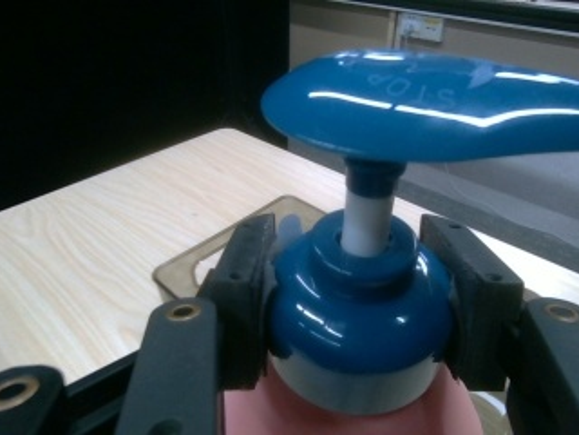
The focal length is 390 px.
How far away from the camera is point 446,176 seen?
72.10 inches

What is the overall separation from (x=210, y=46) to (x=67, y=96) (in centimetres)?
51.6

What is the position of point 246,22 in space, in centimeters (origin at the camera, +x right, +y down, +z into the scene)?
(-14.1, -65.6, 132.9)

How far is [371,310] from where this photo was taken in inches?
2.74

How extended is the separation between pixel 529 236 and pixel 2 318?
1624 mm

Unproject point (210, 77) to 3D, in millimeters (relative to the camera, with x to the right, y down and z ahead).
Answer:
(-273, -491, 1390)

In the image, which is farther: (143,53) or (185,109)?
(185,109)

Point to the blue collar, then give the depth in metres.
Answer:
[362, 318], 0.069 metres

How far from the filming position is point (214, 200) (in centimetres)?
52.1

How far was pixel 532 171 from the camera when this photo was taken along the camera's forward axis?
1849mm

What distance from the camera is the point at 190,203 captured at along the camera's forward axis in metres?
0.514

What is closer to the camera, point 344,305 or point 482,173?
point 344,305

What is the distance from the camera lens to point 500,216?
1.580 m

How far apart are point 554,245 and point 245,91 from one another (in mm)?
1305

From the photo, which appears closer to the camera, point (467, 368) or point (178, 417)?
point (178, 417)

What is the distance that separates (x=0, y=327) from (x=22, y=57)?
777 millimetres

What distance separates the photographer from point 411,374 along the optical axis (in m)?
0.069

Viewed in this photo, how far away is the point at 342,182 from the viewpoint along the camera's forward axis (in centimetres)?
55.5
